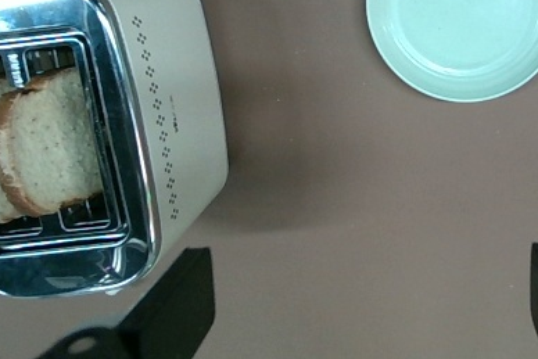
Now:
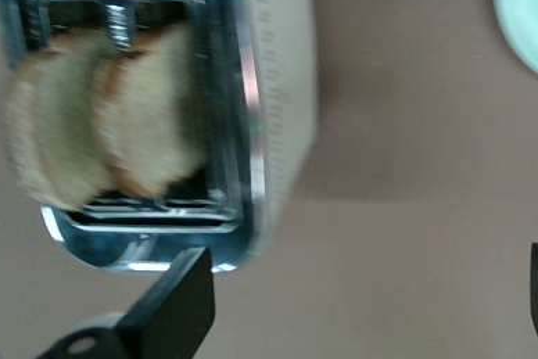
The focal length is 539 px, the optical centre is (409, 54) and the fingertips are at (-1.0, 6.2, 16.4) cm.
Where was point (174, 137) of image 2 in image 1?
[67, 163]
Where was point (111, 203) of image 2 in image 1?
[19, 231]
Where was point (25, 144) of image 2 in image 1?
out of view
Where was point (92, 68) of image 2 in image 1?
out of view
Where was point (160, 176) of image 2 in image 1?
[54, 196]
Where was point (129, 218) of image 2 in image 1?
[37, 245]
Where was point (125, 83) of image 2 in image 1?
[16, 114]
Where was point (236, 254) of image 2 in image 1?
[137, 267]
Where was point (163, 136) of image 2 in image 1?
[57, 161]
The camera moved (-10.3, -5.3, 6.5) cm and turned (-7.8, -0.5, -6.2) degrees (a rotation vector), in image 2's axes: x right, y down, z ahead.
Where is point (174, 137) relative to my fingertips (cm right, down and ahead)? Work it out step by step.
Match in image 1: (67, 163)
Lens distortion: small
Without the rotation = (67, 163) rotated by (7.8, 0.5, 6.2) degrees = (72, 52)
Parallax in x = 72 - 174 = -102 px
Pixels from centre = 72 - 409 = -337 px
Depth = (focal length · move right - pixels from centre · move ahead) / parallax = (539 · (-10.3) - (-337) · 6.5) / (-102) = (-5551.7 - (-2190.5)) / (-102) = -3361.2 / (-102) = 33.0 cm
Right of the camera ≈ -14.5 cm
Down from the camera ≈ 5.1 cm
Offset = (right, down, depth) - fingertips = (-14.5, 5.1, 33.0) - (-1.0, 6.2, 16.4) = (-13.5, -1.1, 16.6) cm
If I closed now, would that point be between the fingertips? no
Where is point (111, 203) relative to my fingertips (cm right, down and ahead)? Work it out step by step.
Match in image 1: (19, 231)
Lens distortion: small
Without the rotation = (19, 231) rotated by (7.8, 0.5, 6.2) degrees = (25, 111)
Parallax in y = 111 - 203 = -92 px
Pixels from centre = 111 - 54 = 57 px
Depth = (focal length · move down - pixels from centre · move ahead) / parallax = (539 · (-5.3) - 57 · 6.5) / (-92) = (-2856.7 - 370.5) / (-92) = -3227.2 / (-92) = 35.1 cm
Right of the camera ≈ -19.6 cm
Down from the camera ≈ 9.8 cm
Offset = (right, down, depth) - fingertips = (-19.6, 9.8, 35.1) - (-1.0, 6.2, 16.4) = (-18.6, 3.6, 18.7) cm
If I closed now, would that point be between the fingertips? no
